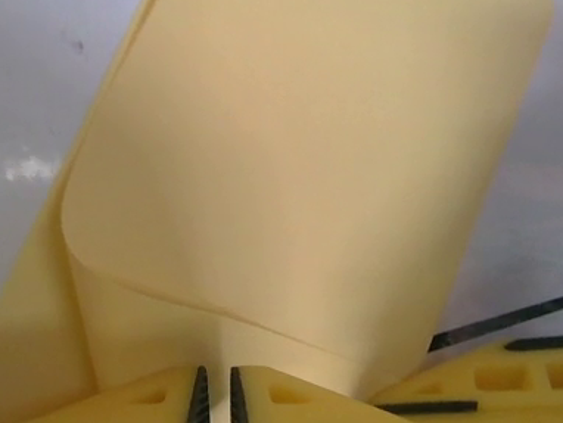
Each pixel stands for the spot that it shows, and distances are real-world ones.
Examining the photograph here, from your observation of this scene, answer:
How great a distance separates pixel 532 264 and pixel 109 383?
122 mm

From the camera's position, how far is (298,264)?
10.7 centimetres

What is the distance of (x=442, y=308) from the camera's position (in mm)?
140

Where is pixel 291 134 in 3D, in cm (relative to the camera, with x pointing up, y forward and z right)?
(1.3, 10.1, 0.1)

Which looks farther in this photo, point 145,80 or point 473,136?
point 473,136

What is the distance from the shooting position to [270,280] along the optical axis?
0.338 feet

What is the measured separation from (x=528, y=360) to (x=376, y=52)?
0.071 metres

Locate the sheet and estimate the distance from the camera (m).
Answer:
(330,117), 0.106 m

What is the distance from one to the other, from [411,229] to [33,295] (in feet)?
0.262

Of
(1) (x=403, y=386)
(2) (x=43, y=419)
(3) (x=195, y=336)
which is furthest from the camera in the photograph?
(1) (x=403, y=386)

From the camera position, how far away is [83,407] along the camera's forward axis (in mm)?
74

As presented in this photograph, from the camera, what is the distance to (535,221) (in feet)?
0.533

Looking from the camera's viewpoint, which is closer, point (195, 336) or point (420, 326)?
point (195, 336)

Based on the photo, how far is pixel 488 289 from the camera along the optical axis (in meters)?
0.152

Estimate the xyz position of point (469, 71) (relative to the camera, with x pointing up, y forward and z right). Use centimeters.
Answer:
(3.1, 13.2, 4.1)

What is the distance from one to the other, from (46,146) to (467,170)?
0.318ft

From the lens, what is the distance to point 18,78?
2.73 inches

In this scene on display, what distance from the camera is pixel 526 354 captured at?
132 mm
